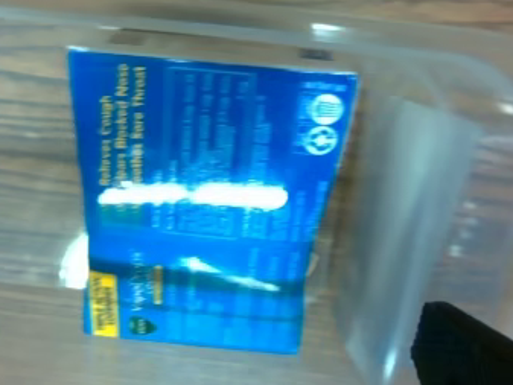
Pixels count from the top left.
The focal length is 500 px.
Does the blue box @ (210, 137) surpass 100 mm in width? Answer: no
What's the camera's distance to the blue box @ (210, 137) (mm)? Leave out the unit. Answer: 145
